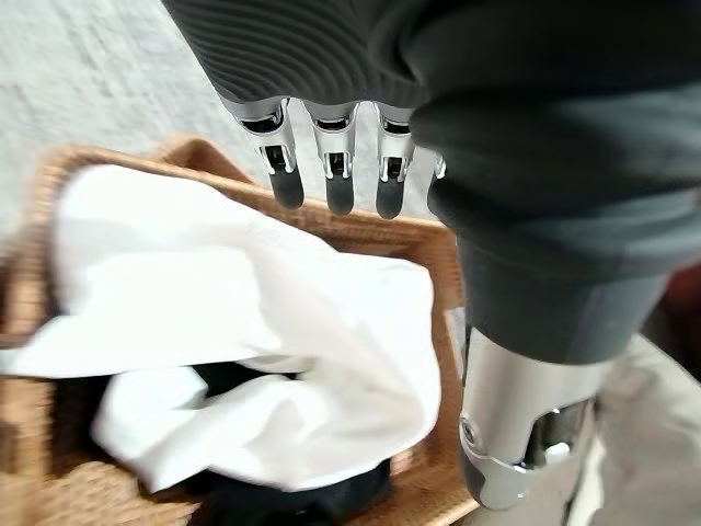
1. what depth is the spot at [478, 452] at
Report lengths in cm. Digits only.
8.3
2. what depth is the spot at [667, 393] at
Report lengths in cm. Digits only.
51.6
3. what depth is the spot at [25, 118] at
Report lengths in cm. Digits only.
43.3
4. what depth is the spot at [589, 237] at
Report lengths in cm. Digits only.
5.1
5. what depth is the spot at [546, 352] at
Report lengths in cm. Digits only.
6.3
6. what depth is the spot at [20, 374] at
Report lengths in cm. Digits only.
17.4
